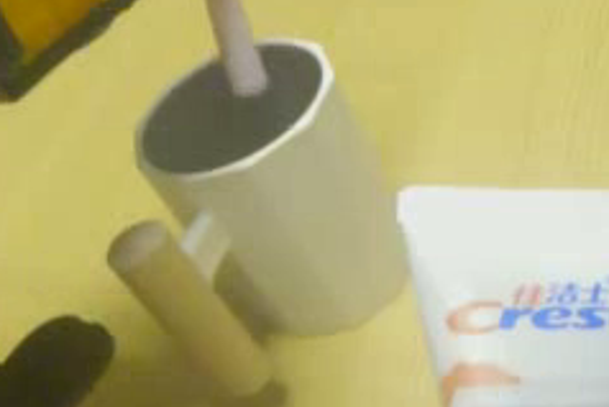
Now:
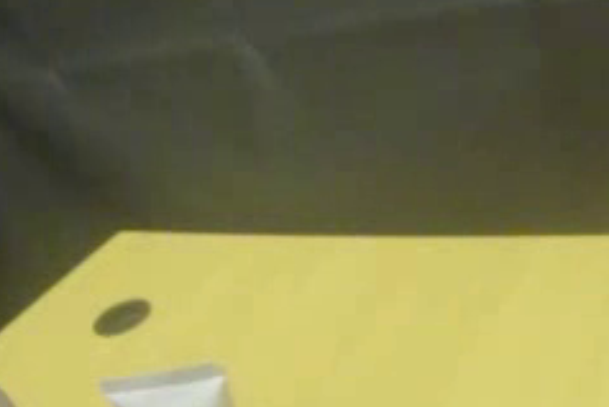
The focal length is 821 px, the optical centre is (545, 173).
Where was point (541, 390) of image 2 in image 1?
[571, 16]
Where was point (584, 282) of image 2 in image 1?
out of view
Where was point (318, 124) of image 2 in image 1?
out of view
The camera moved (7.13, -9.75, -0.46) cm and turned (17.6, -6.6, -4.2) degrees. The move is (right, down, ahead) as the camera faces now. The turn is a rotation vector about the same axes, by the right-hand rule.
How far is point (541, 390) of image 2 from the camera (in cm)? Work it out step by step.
Same point in image 1: (571, 16)
Lens distortion: too large to triangulate
Depth by eye: about 45.7 cm
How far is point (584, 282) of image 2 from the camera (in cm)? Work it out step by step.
Same point in image 1: out of view, so can't triangulate
Depth by eye: about 55.1 cm
